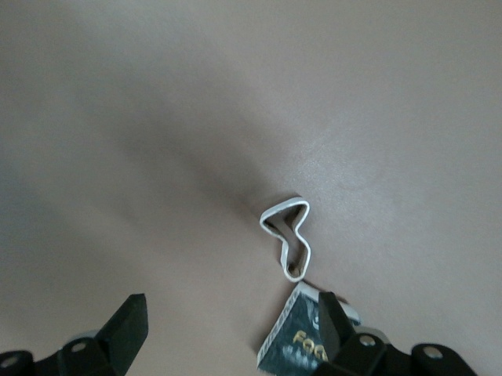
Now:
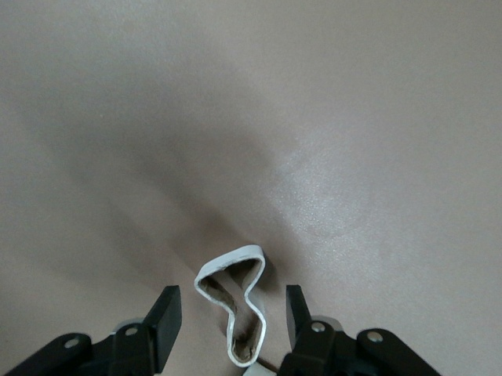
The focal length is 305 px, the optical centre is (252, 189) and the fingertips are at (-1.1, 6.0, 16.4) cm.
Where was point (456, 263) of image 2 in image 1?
[452, 208]
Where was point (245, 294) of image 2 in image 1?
[295, 230]
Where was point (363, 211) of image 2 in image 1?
[380, 171]
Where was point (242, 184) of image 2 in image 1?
[290, 153]
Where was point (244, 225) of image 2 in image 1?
[292, 183]
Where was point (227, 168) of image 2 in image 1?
[274, 144]
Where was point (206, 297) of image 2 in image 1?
[268, 231]
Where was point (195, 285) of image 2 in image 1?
[261, 223]
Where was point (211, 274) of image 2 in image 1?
[271, 216]
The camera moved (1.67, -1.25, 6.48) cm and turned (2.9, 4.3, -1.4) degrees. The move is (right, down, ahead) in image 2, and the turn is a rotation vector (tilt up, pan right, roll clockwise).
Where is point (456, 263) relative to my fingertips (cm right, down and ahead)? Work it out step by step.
Same point in image 1: (452, 208)
Lens distortion: small
Without the rotation = (452, 208) rotated by (-2.9, -4.3, 1.4) degrees = (421, 227)
Shift in y = 227 − 263 = -36 px
Pixels from centre = 227 − 189 = 38 px
Depth = (focal length × move down − pixels from centre × move ahead) ÷ shift = (305 × (-1.25) − 38 × 6.48) ÷ (-36) = (-381.25 − 246.24) ÷ (-36) = -627.49 ÷ (-36) = 17.4 cm
Right of the camera ≈ 11.8 cm
Down from the camera ≈ 4.3 cm
From the fingertips = (right, down, depth) − fingertips = (11.8, 4.3, 17.4) − (-1.1, 6.0, 16.4) = (12.9, -1.7, 1.0) cm
Between the fingers? no
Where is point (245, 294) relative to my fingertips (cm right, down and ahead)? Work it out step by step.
Same point in image 1: (295, 230)
Lens distortion: small
Without the rotation = (295, 230) rotated by (-2.9, -4.3, 1.4) degrees = (271, 246)
Shift in y = 246 − 294 = -48 px
Pixels from centre = 246 − 189 = 57 px
Depth = (focal length × move down − pixels from centre × move ahead) ÷ shift = (305 × (-1.25) − 57 × 6.48) ÷ (-48) = (-381.25 − 369.36) ÷ (-48) = -750.61 ÷ (-48) = 15.6 cm
Right of the camera = (x − centre x) × depth ÷ focal length = (245 − 252) × 15.6 ÷ 305 = -0.4 cm
Down from the camera = (y − centre y) × depth ÷ focal length = (294 − 189) × 15.6 ÷ 305 = 5.4 cm
From the fingertips = (right, down, depth) − fingertips = (-0.4, 5.4, 15.6) − (-1.1, 6.0, 16.4) = (0.7, -0.6, -0.8) cm
Between the fingers? yes
